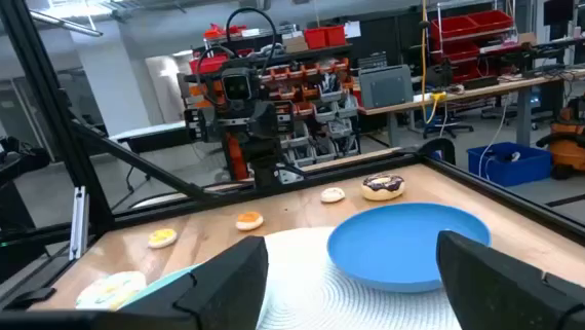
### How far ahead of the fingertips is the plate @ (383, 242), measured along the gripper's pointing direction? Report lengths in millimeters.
300 mm.

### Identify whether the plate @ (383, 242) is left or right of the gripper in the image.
right

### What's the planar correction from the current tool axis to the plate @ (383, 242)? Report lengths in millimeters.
73 mm to the right, 172 mm down.

